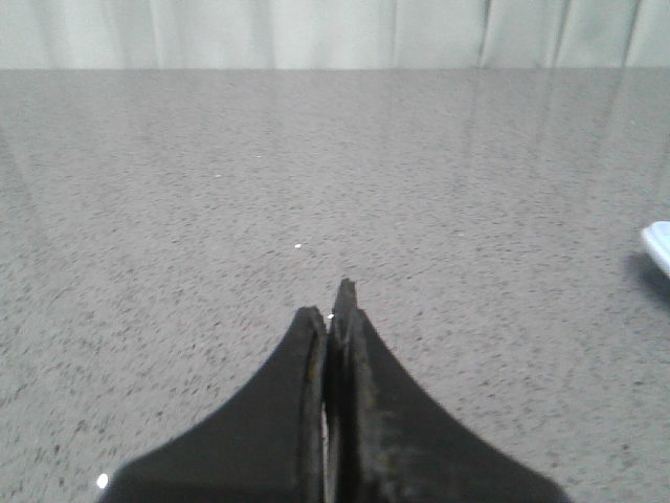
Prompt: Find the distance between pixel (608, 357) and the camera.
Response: about 26.3cm

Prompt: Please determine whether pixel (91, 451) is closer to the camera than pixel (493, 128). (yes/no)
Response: yes

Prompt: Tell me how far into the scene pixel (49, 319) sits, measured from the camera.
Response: about 29.1cm

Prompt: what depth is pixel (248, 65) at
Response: about 71.3cm

